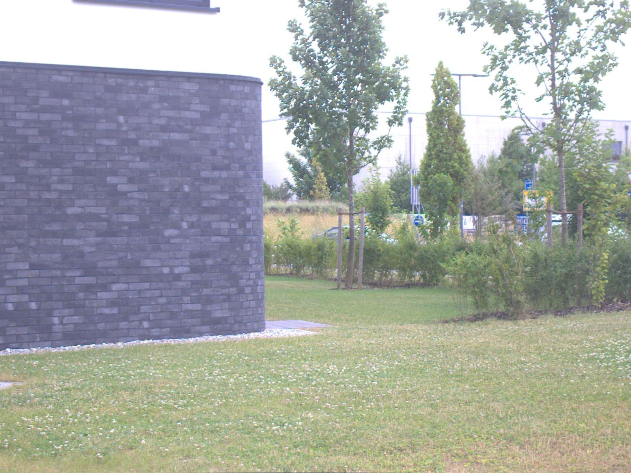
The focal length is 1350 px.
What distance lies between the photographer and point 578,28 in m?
18.5

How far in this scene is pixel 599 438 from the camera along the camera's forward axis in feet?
26.6

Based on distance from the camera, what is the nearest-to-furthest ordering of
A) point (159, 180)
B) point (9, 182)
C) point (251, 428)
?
1. point (251, 428)
2. point (9, 182)
3. point (159, 180)

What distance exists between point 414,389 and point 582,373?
5.01ft

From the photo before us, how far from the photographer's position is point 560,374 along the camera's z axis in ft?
36.1

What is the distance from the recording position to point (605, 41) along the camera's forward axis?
18.5 metres

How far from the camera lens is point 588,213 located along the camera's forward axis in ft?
59.4

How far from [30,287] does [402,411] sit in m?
5.64

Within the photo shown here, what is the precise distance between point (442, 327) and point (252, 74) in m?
3.68

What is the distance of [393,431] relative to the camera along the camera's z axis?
844cm

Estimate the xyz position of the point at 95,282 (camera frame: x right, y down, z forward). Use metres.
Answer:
(-2.30, 0.48, 14.11)

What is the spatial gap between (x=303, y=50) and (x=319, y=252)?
6.32 m

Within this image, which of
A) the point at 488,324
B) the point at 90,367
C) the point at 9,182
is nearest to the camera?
the point at 90,367

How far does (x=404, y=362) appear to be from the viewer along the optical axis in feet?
40.1

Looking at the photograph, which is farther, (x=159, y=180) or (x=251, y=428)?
(x=159, y=180)

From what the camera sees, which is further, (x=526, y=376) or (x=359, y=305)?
(x=359, y=305)

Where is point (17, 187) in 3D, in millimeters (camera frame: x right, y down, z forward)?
(-3028, -501, 13674)

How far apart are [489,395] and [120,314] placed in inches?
217

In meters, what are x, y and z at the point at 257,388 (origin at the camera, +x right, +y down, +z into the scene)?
(-0.45, 1.17, 10.48)

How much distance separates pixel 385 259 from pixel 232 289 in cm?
1186

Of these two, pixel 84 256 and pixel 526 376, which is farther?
pixel 84 256

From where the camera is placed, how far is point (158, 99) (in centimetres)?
1450

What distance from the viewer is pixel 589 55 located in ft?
59.6
